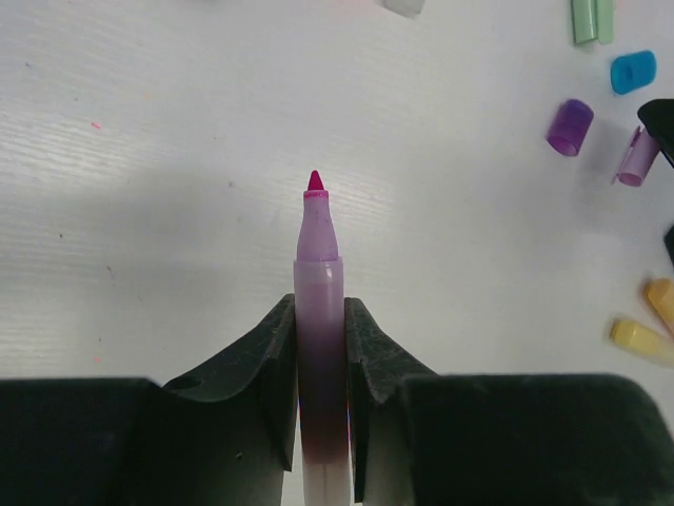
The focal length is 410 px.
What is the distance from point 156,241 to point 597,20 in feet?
1.011

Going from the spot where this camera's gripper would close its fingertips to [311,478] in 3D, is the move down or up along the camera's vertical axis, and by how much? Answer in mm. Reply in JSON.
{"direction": "down", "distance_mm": 46}

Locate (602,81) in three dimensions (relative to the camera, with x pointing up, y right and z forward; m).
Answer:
(0.132, 0.195, 0.303)

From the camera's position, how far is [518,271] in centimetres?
29.5

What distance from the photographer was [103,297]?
0.188 m

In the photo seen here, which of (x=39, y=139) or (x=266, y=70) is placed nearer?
(x=39, y=139)

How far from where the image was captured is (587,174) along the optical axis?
310 millimetres

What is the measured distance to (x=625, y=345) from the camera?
1.118 ft

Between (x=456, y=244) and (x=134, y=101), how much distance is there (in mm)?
198

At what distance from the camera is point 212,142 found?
198 millimetres

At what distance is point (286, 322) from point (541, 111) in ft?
0.847

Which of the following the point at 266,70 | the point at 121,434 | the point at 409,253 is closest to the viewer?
the point at 121,434

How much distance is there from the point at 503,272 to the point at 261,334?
0.229m

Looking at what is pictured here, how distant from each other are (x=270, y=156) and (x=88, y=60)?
8.6 centimetres

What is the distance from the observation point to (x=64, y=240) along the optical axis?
0.585ft

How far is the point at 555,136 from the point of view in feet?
0.921

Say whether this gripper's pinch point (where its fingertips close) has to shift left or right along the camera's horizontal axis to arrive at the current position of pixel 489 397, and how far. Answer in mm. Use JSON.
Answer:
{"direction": "right", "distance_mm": 18}

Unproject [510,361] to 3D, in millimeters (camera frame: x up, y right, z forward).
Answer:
(-76, 126, 304)

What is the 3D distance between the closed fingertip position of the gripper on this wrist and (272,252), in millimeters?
77

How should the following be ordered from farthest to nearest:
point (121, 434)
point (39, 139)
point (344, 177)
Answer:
point (344, 177), point (39, 139), point (121, 434)

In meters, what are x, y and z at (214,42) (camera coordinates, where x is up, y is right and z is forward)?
(0.101, -0.059, 0.191)

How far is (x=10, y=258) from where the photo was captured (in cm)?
17.1

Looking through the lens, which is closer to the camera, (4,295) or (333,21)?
(4,295)

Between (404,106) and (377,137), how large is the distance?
26 mm

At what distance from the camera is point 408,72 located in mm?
235

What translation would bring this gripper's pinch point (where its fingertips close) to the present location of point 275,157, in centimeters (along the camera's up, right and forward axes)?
(6.8, -2.7, 6.2)

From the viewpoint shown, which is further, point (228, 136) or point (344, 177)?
point (344, 177)
